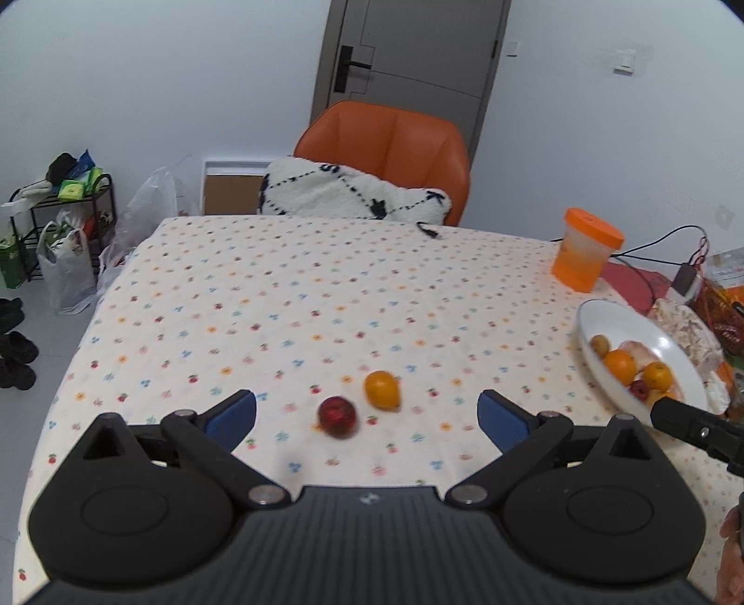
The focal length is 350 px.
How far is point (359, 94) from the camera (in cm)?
139.9
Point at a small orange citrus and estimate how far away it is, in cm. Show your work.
Pixel: (382, 389)
Edges: (382, 370), (382, 410)
Apparent size = 410 - 370 = 40 px
Actual size ≈ 2.8 cm
Depth = focal length × actual size / apparent size = 350 × 2.8 / 40 = 24.5 cm
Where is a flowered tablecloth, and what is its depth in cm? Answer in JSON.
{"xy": [288, 298], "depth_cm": 32.1}
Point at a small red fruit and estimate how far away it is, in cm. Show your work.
Pixel: (338, 417)
Edges: (317, 417), (357, 417)
Apparent size = 357 - 317 = 40 px
Actual size ≈ 2.5 cm
Depth = focal length × actual size / apparent size = 350 × 2.5 / 40 = 21.9 cm
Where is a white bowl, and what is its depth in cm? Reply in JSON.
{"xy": [619, 326], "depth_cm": 35.8}
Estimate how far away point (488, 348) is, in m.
0.313
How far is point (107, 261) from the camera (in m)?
1.269
